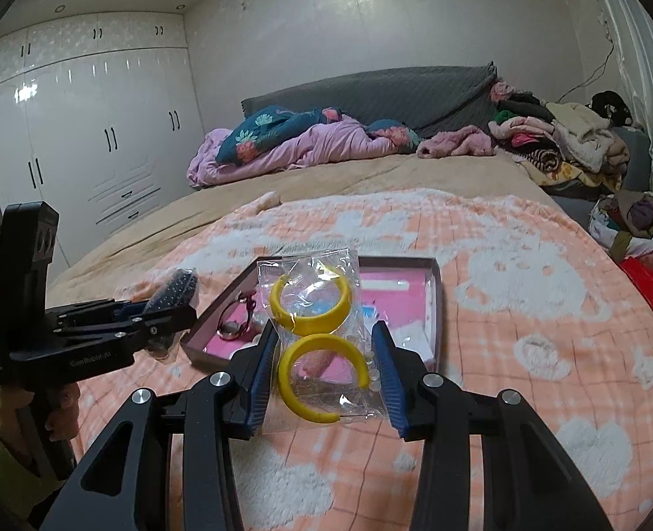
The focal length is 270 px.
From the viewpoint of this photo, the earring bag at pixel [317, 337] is 0.102 m away.
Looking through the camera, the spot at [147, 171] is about 2.059 m away.
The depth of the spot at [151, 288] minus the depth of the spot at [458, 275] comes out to 0.100 m.
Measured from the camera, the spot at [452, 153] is 1.221 m away.
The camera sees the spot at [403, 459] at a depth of 0.182 m.
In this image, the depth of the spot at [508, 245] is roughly 0.433 m.
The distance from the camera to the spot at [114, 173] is 1.731 m.
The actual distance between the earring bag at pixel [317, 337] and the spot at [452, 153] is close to 1.435 m.
